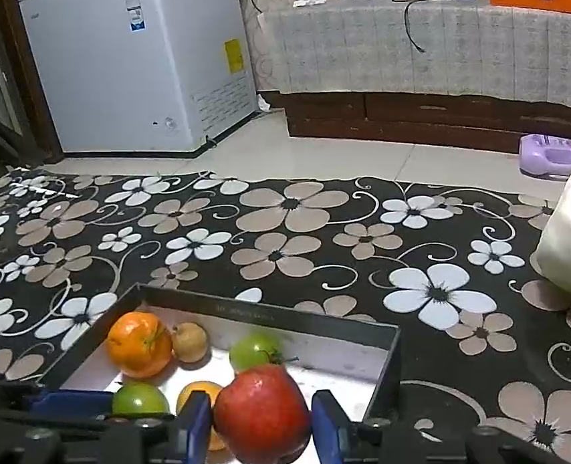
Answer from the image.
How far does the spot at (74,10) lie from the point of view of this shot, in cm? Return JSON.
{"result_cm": 174.8}
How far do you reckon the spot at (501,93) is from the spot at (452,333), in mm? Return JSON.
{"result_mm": 1437}
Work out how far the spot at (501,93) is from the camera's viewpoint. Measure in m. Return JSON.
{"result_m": 1.483}
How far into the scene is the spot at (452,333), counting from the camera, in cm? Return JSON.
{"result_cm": 29.1}
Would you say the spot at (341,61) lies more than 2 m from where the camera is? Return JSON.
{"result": false}
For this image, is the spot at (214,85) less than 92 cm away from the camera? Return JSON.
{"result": false}
